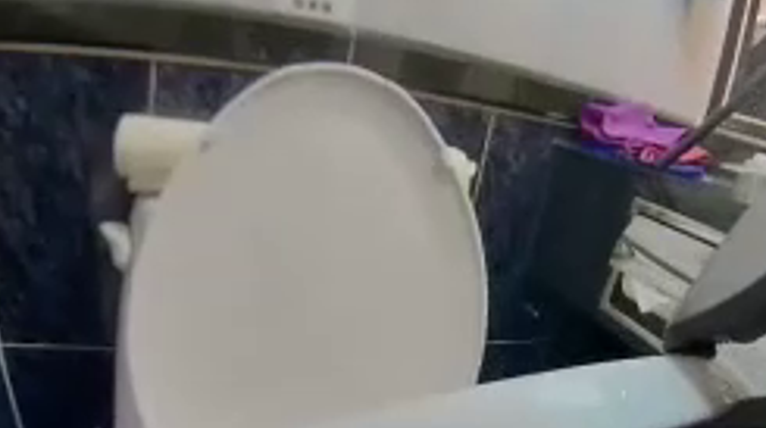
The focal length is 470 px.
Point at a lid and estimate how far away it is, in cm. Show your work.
Pixel: (311, 273)
Endpoints: (125, 300), (467, 201)
Apparent size = √((467 - 125)² + (300 - 201)²) = 356 px
Real size ≈ 33.1 cm
Depth = focal length · real size / apparent size = 470 · 33.1 / 356 = 43.7 cm
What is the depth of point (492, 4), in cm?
60.8
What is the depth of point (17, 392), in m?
0.573
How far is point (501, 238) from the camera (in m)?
0.766
